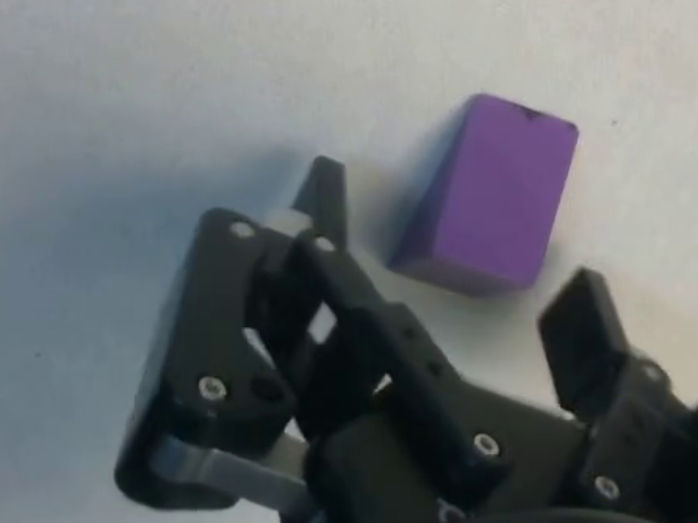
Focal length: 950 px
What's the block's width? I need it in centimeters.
Maybe 3.3cm.
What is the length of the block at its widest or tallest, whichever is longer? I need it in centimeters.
It's about 5.4cm long.
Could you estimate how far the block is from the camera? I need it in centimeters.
23.6cm.
